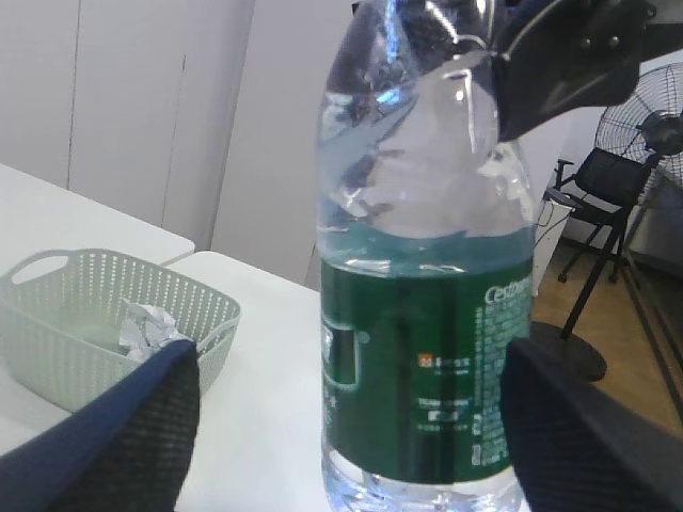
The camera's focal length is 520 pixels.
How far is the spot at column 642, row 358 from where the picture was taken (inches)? about 112.1in
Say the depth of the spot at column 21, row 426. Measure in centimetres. about 46.1cm
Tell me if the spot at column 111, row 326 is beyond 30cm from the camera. yes
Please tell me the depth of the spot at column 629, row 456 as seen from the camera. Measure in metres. about 0.073m
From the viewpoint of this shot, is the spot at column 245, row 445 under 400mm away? no
